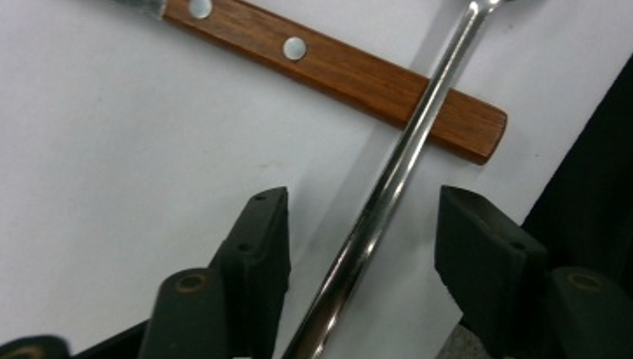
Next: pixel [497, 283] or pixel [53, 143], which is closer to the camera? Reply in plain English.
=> From the camera's viewpoint, the closer of pixel [497, 283] and pixel [53, 143] is pixel [497, 283].
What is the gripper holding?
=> Nothing, its jaws are open
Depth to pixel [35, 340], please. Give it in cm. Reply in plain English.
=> The distance from the camera to pixel [35, 340] is 5.3 cm.
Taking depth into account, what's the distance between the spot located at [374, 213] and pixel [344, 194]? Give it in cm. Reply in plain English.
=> In the real scene, the spot located at [374, 213] and pixel [344, 194] are separated by 2.1 cm, point to point.
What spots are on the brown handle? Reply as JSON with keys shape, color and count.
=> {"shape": "round", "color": "silver", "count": 2}
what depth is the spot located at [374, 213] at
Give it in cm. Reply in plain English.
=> Along the camera's viewing axis, the spot located at [374, 213] is 9.6 cm out.
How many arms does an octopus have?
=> An octopus has eight arms.
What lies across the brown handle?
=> A shiny metal rod lies across the brown handle.
